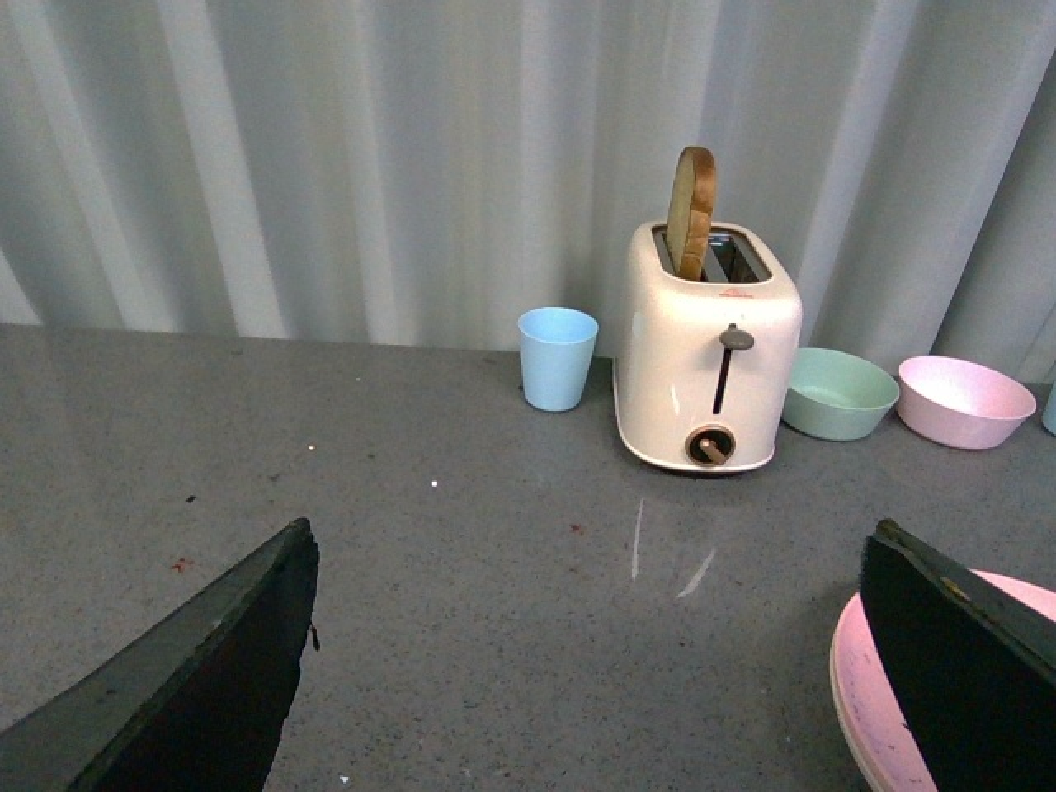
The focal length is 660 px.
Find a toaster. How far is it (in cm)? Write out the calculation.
Pixel: (705, 355)
Edges: (622, 337), (794, 358)
Size in pixels = √((794 - 622)² + (358 - 337)²) = 173 px
Real size ≈ 14.5 cm
Depth = focal length × real size / size in pixels = 660 × 14.5 / 173 = 55.3 cm
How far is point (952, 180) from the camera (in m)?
0.632
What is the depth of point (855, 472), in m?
0.596
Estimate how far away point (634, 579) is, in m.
0.474
